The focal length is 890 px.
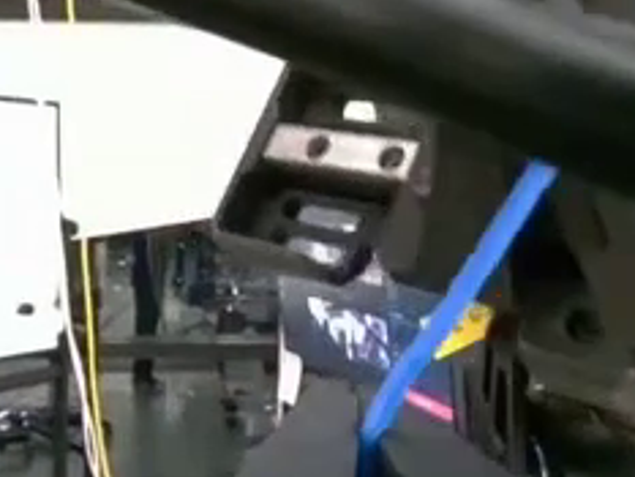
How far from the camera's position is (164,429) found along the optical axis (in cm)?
358.8

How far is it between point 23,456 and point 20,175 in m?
1.192

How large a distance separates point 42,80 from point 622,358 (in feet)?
11.025

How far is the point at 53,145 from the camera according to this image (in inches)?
125.77

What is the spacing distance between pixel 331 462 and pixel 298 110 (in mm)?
147

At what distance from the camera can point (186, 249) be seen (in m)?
3.638

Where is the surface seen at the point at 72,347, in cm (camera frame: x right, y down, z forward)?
(-84.1, 37.3, 295.4)

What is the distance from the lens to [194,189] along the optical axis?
339.3 centimetres

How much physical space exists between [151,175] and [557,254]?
327.2 cm

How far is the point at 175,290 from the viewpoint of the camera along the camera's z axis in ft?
11.959

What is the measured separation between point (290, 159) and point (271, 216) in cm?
1.5

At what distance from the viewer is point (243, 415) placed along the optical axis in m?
3.624

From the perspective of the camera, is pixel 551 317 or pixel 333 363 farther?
pixel 333 363

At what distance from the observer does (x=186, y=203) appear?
11.141ft

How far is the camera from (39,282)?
3.121 m

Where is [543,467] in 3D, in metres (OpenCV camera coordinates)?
(0.069, 0.070, 0.270)

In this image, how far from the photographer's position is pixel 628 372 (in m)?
0.192

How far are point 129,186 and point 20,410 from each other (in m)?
1.021

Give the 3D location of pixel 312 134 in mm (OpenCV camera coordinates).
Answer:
(-2, -25, 214)
